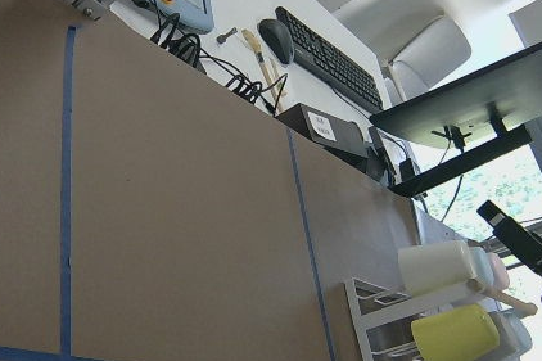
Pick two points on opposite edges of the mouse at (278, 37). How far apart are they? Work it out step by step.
Actual size ~ 10.0 cm
Opposite edges: (264, 20), (294, 57)
Size in the image = sqrt((294 - 264)**2 + (57 - 20)**2) = 48 px
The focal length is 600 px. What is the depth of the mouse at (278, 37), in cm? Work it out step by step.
Distance = focal length * actual size / size in the image = 600 * 10.0 / 48 = 125.0 cm
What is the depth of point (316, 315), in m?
0.75
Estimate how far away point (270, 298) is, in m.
0.69
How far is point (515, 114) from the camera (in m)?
1.24
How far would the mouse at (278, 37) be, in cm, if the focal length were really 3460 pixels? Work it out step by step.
Distance = focal length * actual size / size in the image = 3460 * 10.0 / 48 = 720.8 cm
